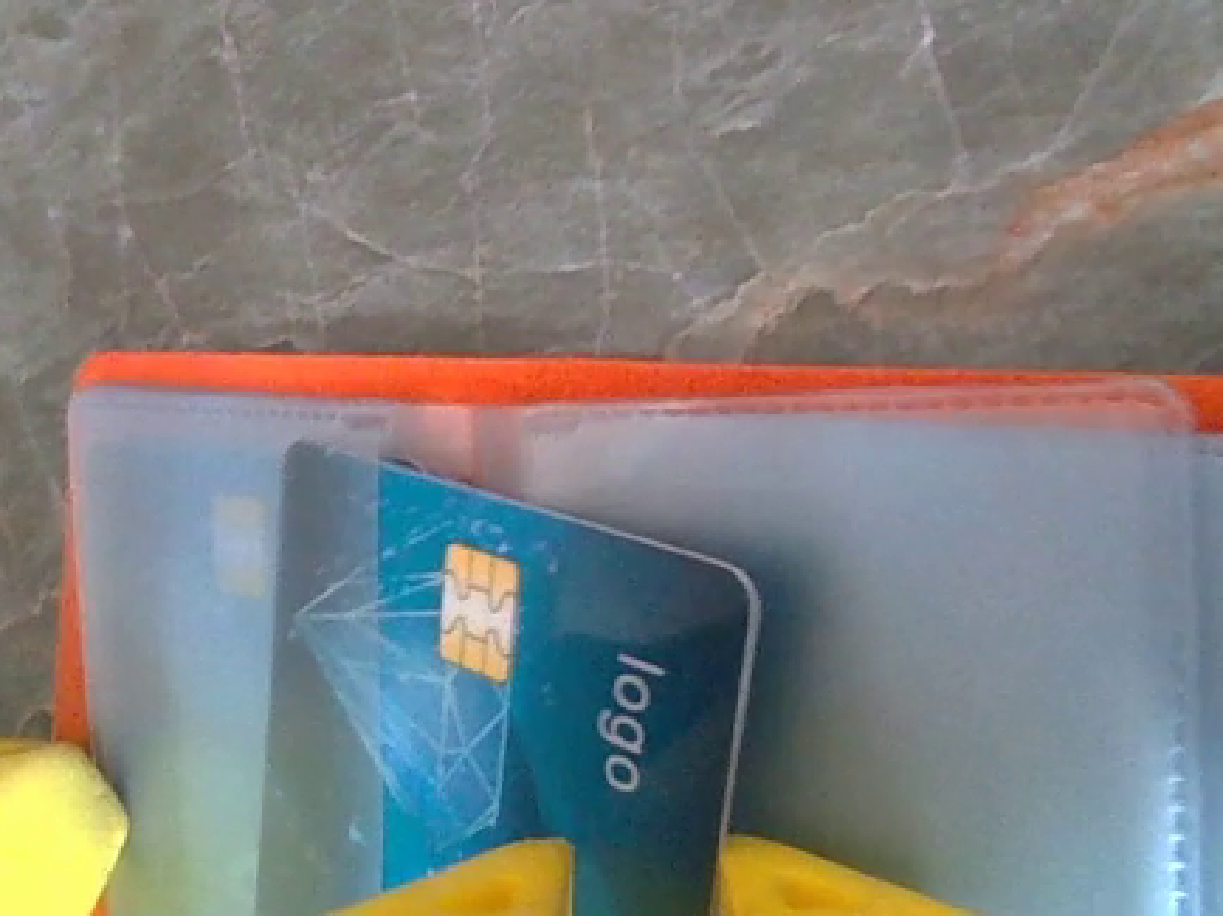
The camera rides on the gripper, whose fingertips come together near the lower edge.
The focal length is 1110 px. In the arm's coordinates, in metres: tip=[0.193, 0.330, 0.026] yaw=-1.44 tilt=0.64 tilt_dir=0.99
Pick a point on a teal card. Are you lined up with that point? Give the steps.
Teal card: at (553, 689)
Where the gripper would land if it went straight down: (652, 892)
Offset right in the image ≈ -0.008 m
Offset up in the image ≈ 0.017 m
Image right, in the arm's axes = (cos(yaw), sin(yaw)) = (cos(-1.44), sin(-1.44)) = (0.130, -0.991)
Image up, in the arm's axes = (-sin(yaw), cos(yaw)) = (0.991, 0.130)
Move = offset right · image right + offset up · image up = -0.008 · (0.130, -0.991) + 0.017 · (0.991, 0.130) = (0.016, 0.010) m
Goal = tip + move = (0.193, 0.330) + (0.016, 0.010) = (0.209, 0.340) m
Length of the move = √(0.016² + 0.010²) = 0.019 m
Lined up (within 0.02 m)? 0.019 < 0.02, so yes
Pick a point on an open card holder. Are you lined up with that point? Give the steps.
Open card holder: at (804, 393)
Where the gripper would land if it went straight down: (652, 892)
Offset right in the image ≈ 0.012 m
Offset up in the image ≈ 0.043 m
Image right, in the arm's axes = (cos(yaw), sin(yaw)) = (cos(-1.44), sin(-1.44)) = (0.130, -0.991)
Image up, in the arm's axes = (-sin(yaw), cos(yaw)) = (0.991, 0.130)
Move = offset right · image right + offset up · image up = 0.012 · (0.130, -0.991) + 0.043 · (0.991, 0.130) = (0.044, -0.006) m
Goal = tip + move = (0.193, 0.330) + (0.044, -0.006) = (0.237, 0.324) m
Length of the move = √(0.044² + (-0.006)²) = 0.044 m
Lined up (within 0.02 m)? 0.044 ≥ 0.02, so no
